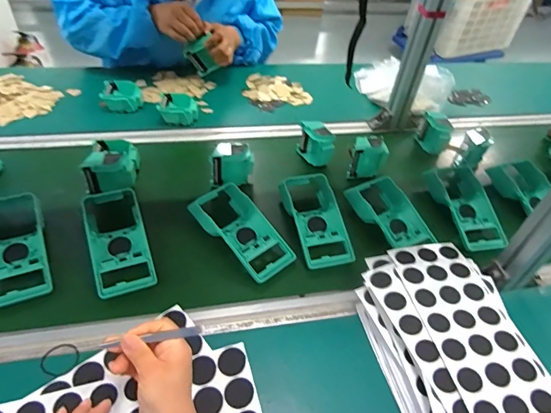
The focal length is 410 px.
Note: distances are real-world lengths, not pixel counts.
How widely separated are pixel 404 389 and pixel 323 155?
454 millimetres

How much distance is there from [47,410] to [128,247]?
24.6 centimetres

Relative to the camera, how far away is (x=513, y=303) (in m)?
0.63

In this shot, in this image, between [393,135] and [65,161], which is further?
[393,135]

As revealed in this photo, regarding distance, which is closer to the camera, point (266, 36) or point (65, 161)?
point (65, 161)

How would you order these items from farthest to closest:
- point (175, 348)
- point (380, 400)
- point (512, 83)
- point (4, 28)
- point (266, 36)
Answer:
point (4, 28) → point (512, 83) → point (266, 36) → point (380, 400) → point (175, 348)

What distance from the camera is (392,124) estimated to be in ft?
3.09

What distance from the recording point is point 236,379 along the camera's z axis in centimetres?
48.9

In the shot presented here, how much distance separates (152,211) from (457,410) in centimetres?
53.2

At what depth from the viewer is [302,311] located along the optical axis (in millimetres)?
588

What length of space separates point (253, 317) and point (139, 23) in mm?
736

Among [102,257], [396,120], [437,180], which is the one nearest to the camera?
[102,257]

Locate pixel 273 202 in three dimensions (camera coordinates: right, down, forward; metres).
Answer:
(-0.004, -0.008, 0.761)

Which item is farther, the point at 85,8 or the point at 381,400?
the point at 85,8

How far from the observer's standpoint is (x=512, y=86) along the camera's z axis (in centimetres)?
150.7

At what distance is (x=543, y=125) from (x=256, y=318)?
2.994ft

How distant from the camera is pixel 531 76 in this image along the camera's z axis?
1475 millimetres

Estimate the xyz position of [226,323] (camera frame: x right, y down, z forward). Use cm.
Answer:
(-6.8, 16.2, 56.6)

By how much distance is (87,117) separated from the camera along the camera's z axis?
892 millimetres

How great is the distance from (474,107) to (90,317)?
1.02 meters

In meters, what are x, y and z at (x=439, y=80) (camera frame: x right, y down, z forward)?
(0.425, -0.327, 1.059)

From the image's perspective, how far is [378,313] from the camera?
559 millimetres

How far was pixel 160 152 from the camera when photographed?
85.9 centimetres
